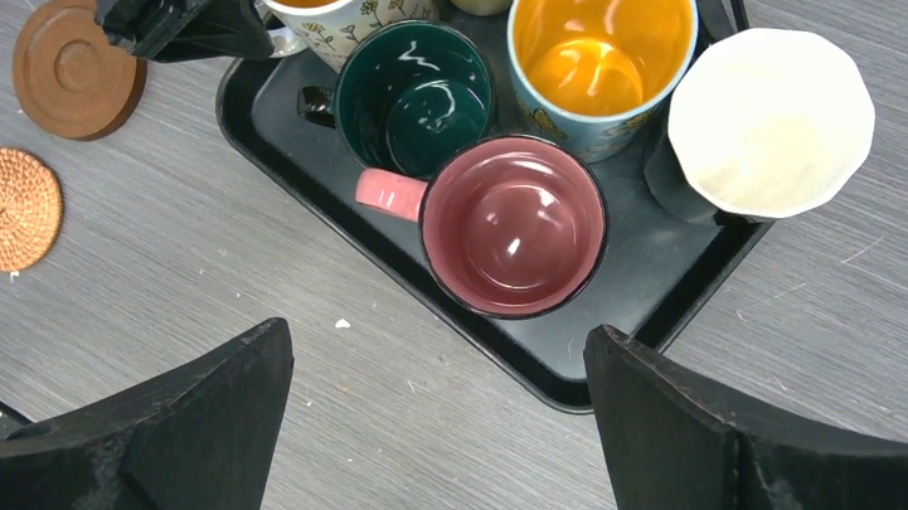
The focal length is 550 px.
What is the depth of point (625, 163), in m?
0.35
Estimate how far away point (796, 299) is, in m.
0.34
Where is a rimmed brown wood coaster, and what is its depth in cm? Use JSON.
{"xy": [76, 64], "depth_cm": 41.6}
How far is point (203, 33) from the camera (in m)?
0.29
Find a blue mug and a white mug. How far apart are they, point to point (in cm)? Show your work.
Blue mug: pixel (602, 40), depth ~ 34.5 cm
White mug: pixel (771, 124), depth ~ 24.9 cm
Offset across the image ~ 9.3 cm
Depth offset = 34.5 - 24.9 = 9.6 cm
Total distance = sqrt(offset across the image**2 + depth offset**2) = sqrt(9.3**2 + 9.6**2) = 13.4 cm
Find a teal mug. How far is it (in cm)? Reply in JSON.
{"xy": [416, 98], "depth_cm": 36.5}
